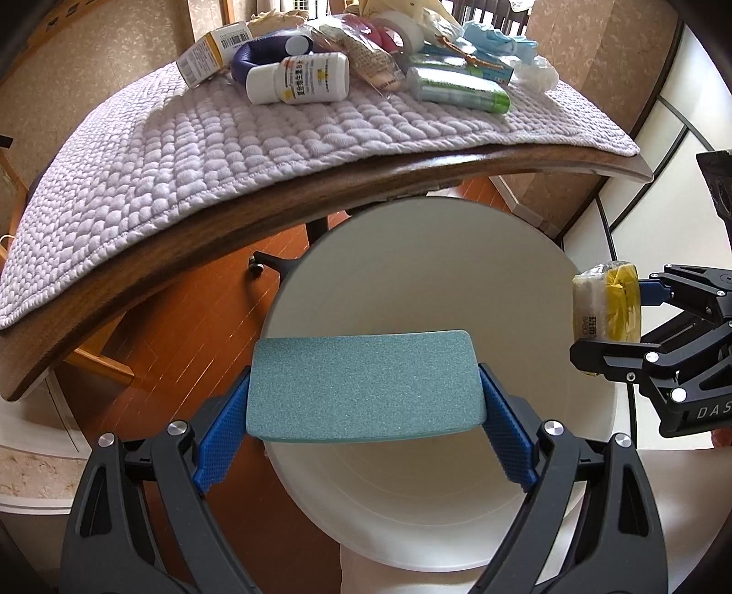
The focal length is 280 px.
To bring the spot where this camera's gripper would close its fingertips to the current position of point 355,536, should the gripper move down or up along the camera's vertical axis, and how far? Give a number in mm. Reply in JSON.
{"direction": "down", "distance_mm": 102}

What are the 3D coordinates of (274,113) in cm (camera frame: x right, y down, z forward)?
(-4.9, -10.4, 12.8)

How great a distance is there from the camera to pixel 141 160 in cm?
11.2

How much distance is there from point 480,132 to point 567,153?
86mm

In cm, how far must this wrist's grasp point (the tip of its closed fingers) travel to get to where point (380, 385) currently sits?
4.0

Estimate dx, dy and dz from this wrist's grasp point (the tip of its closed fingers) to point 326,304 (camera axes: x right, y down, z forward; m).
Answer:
(-0.024, -0.031, 0.061)

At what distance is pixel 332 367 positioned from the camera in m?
0.095

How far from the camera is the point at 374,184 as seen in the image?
0.109 meters

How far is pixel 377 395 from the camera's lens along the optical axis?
0.090 metres

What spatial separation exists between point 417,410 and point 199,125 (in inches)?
7.36

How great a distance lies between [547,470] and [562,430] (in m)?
0.019

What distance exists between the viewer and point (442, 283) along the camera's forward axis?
0.216 meters

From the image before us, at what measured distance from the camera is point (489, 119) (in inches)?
5.30

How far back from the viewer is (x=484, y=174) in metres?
0.126

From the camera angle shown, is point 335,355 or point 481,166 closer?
point 335,355

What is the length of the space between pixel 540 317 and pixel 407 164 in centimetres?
18.7

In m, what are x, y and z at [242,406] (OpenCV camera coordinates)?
(-0.043, 0.039, 0.089)

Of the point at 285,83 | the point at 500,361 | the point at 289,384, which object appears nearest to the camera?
the point at 289,384

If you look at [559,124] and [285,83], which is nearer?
[285,83]

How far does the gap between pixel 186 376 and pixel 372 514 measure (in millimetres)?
931

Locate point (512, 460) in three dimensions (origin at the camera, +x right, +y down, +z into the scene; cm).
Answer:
(4.6, 4.9, 6.6)

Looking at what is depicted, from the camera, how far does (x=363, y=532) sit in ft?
0.420

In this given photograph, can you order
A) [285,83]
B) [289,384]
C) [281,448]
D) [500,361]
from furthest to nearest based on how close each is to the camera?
[500,361] > [281,448] > [285,83] > [289,384]

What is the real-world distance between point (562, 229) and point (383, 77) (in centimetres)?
144.1

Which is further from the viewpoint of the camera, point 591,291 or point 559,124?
point 559,124

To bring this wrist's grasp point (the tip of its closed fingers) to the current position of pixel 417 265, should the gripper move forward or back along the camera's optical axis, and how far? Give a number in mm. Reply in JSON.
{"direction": "forward", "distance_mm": 79}

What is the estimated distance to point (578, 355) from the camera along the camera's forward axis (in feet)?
0.375
